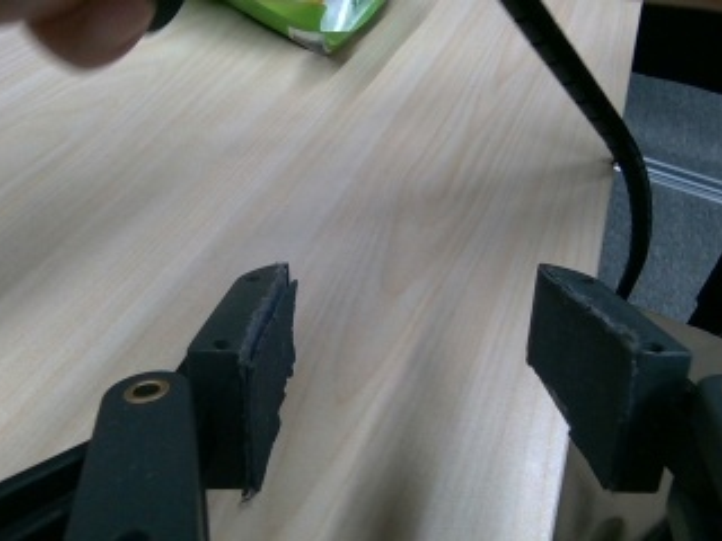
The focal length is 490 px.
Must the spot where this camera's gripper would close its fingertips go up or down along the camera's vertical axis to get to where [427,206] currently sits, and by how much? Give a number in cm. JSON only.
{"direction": "up", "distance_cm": 3.4}

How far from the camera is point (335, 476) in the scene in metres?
0.14

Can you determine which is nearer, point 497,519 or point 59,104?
point 497,519

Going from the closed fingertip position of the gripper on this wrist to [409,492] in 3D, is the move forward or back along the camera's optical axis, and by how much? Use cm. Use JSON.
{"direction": "forward", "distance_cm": 2.3}

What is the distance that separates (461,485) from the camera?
13.8 cm

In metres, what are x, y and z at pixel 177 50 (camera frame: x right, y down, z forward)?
(-0.100, -0.119, 0.266)

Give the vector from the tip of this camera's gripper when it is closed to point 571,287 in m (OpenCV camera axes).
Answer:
(0.028, -0.004, -0.022)

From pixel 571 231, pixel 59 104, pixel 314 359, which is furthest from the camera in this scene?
pixel 59 104

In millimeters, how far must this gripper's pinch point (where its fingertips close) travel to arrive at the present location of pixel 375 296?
63

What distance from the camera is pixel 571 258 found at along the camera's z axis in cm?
19.0

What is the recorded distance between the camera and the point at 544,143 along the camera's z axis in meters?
0.23

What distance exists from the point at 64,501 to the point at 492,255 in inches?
6.27

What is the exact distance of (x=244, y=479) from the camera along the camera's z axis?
2.90 inches

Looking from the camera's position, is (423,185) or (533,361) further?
(423,185)

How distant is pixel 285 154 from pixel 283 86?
5.3 centimetres

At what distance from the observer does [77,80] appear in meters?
0.25

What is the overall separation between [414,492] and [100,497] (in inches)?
4.07

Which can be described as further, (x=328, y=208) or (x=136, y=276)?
(x=328, y=208)

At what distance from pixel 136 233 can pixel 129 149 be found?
5.0 cm

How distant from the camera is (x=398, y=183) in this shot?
211 millimetres

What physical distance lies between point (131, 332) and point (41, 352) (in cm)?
2.7

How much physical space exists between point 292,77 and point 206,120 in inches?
2.11

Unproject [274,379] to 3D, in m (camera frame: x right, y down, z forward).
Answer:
(-0.015, 0.019, 0.086)

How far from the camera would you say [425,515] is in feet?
0.43

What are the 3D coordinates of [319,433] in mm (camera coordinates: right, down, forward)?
(-12, 48, 145)

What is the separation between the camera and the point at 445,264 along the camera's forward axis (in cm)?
18.5

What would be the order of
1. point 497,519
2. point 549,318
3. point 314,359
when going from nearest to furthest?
point 549,318, point 497,519, point 314,359
